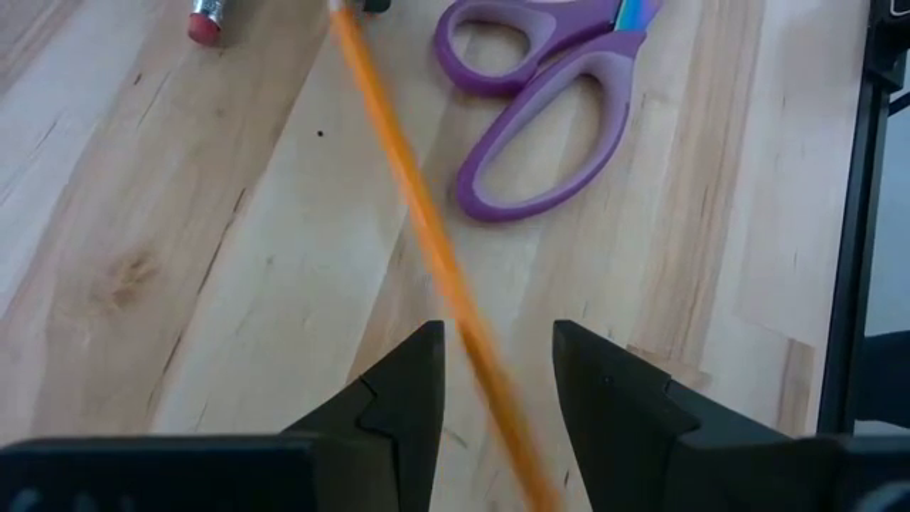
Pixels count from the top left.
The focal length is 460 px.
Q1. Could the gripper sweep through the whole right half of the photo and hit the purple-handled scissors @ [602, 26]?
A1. yes

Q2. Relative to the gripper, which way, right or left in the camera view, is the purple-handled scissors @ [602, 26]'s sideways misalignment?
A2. right

